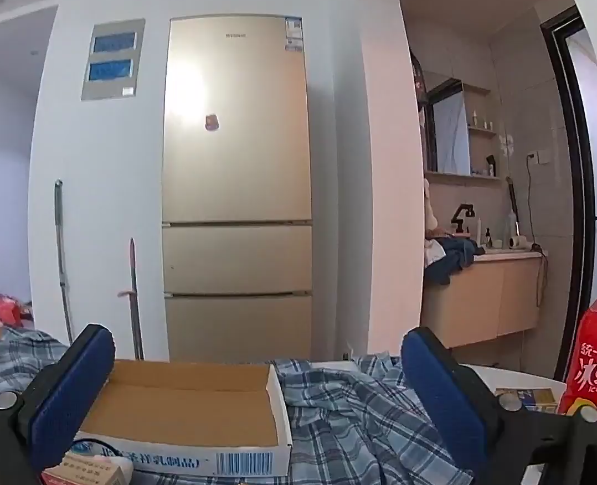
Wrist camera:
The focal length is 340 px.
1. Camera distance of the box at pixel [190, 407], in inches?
14.5 inches
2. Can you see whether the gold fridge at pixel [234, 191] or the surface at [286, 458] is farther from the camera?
the gold fridge at pixel [234, 191]
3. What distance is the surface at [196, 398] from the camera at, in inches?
15.4 inches
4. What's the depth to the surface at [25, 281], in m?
2.689 metres
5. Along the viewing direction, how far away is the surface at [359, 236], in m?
1.450 metres
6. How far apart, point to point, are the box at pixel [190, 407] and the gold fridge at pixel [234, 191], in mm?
850 millimetres
